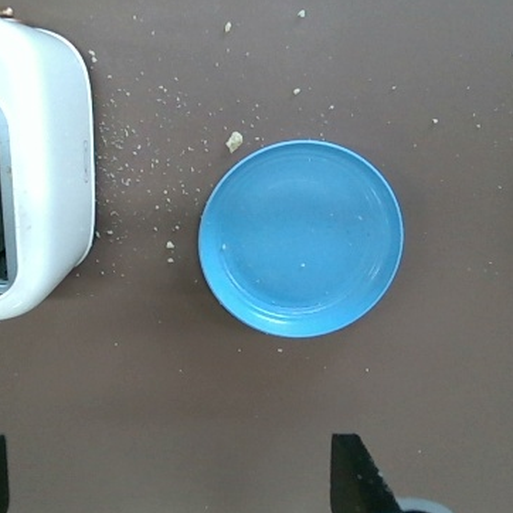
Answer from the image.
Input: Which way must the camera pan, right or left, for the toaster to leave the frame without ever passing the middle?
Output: right
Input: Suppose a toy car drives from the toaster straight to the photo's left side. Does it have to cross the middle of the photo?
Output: no
